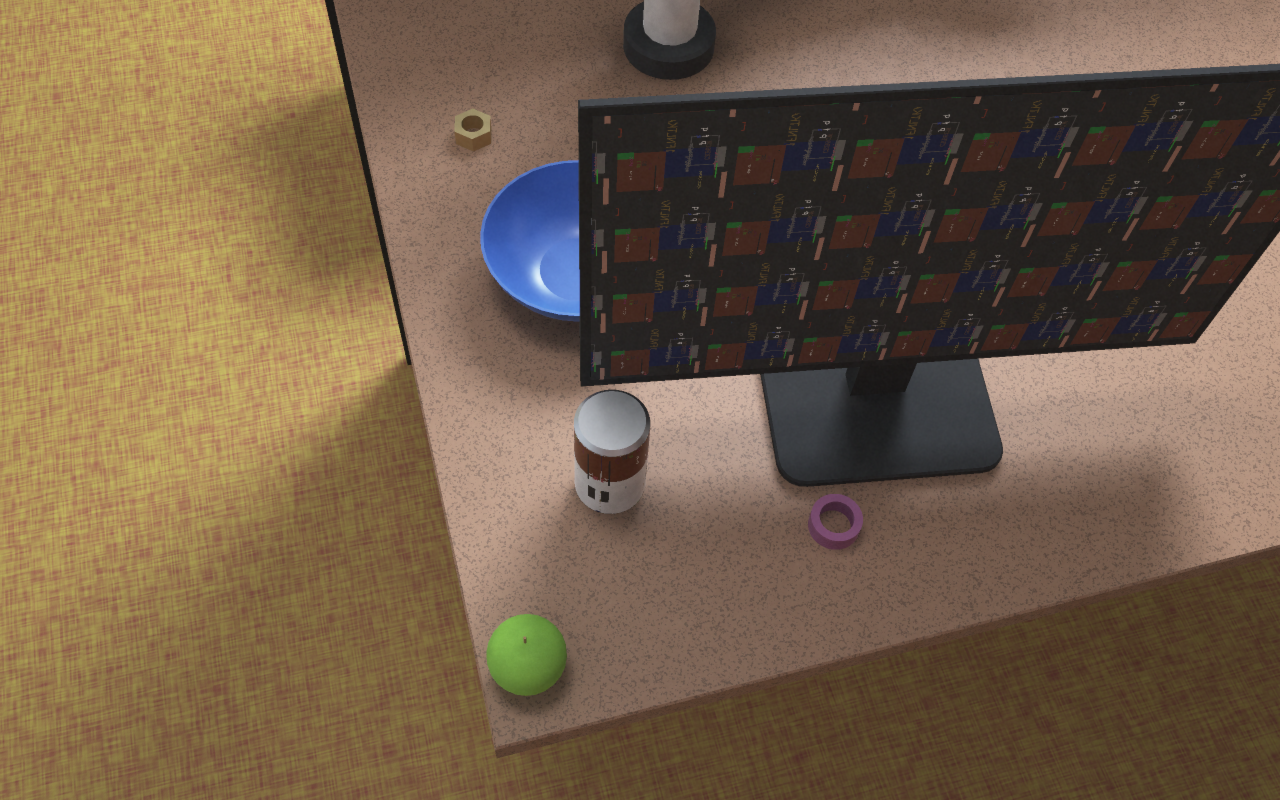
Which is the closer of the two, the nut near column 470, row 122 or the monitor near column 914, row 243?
The monitor.

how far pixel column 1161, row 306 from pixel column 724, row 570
458 mm.

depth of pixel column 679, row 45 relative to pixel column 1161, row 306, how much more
299 mm.

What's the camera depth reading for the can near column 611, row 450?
1080 mm.

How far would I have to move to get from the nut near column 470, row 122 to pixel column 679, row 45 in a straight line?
253 mm.

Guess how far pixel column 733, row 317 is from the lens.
1087 mm.

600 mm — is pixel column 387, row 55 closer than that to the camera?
Nope.

